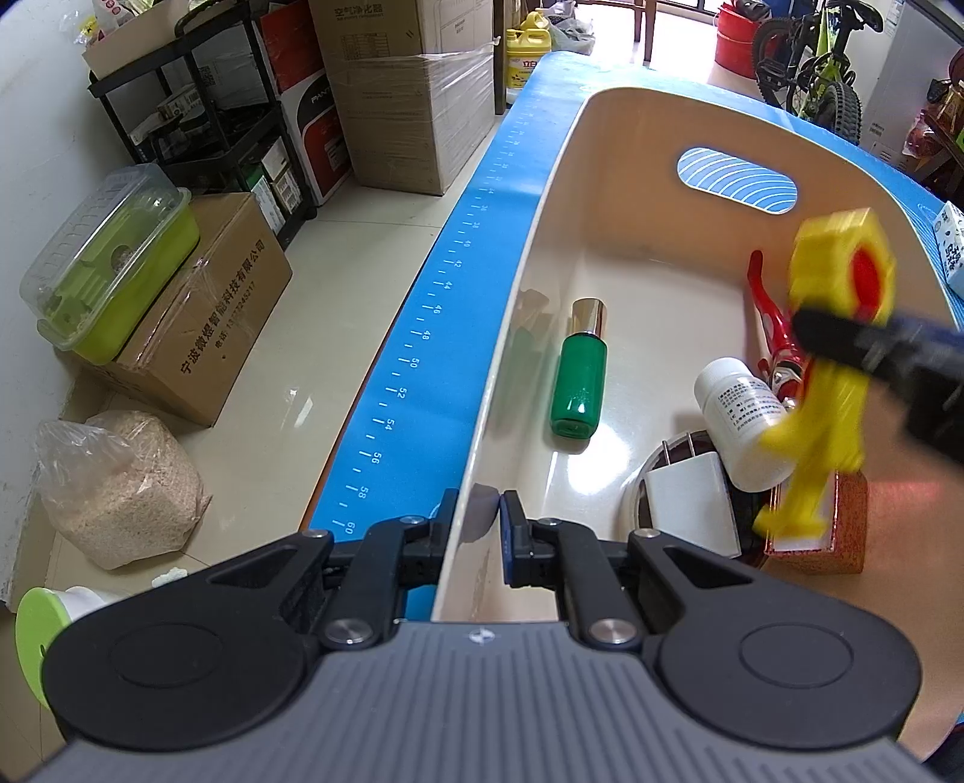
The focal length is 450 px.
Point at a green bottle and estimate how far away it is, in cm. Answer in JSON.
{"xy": [579, 380], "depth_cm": 21.1}
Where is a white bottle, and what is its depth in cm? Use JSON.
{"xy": [744, 416], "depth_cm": 15.6}
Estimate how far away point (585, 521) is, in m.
0.20
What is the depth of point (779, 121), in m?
0.39
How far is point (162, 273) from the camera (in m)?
0.56
